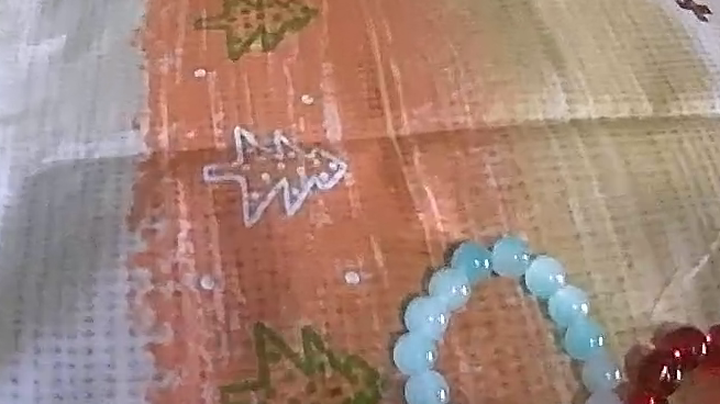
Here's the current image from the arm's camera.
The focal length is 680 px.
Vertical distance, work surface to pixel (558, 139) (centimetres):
0.0
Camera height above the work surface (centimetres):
16.3
